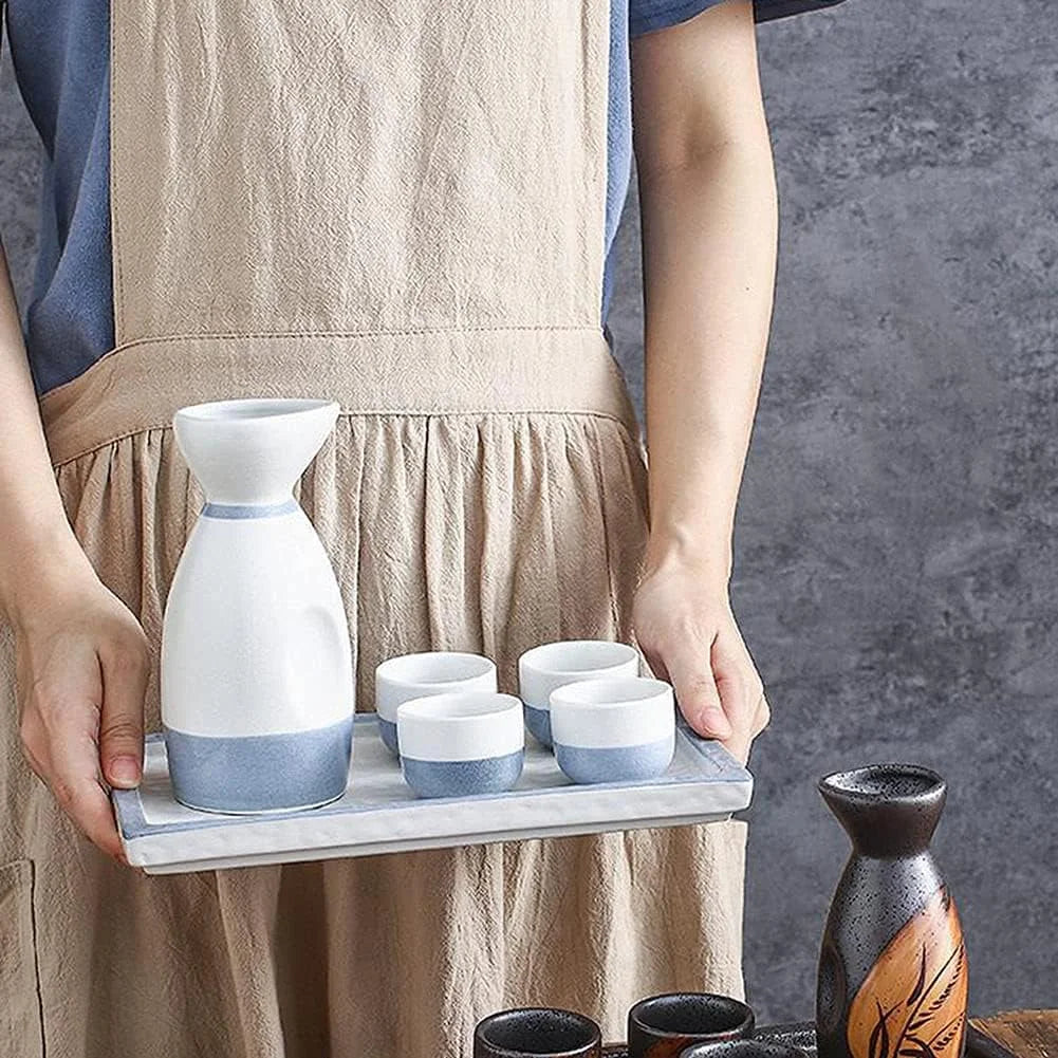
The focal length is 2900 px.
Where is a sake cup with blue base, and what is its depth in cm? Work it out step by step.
Pixel: (461, 743)
Edges: (400, 748), (523, 739)
Size in the image = √((523 - 400)² + (748 - 739)²) = 123 px
True size ≈ 5.0 cm
Depth = focal length × true size / size in the image = 2900 × 5.0 / 123 = 117.9 cm
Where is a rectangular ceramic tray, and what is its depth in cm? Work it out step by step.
Pixel: (419, 819)
Edges: (123, 830), (753, 787)
Size in the image = √((753 - 123)² + (830 - 787)²) = 631 px
True size ≈ 25.2 cm
Depth = focal length × true size / size in the image = 2900 × 25.2 / 631 = 115.8 cm
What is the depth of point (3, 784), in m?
1.35
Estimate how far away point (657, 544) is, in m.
1.34
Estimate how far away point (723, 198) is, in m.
1.44
